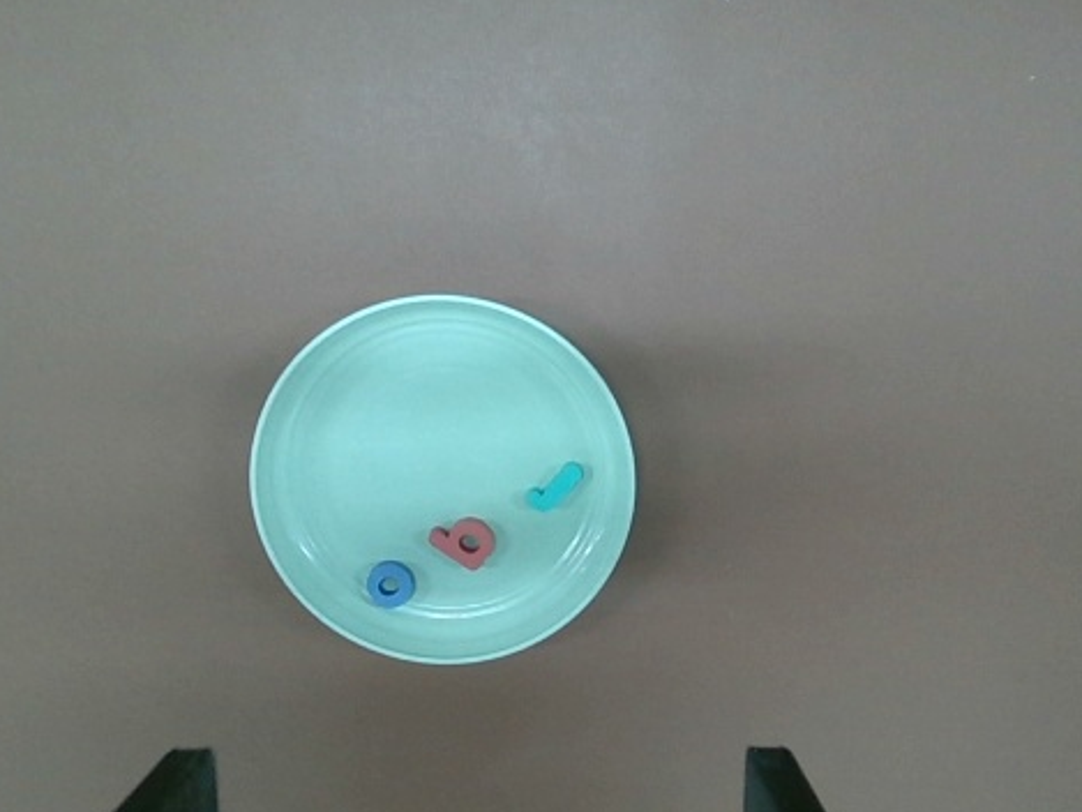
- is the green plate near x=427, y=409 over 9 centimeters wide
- Yes
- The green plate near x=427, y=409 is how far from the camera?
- 47.2 centimeters
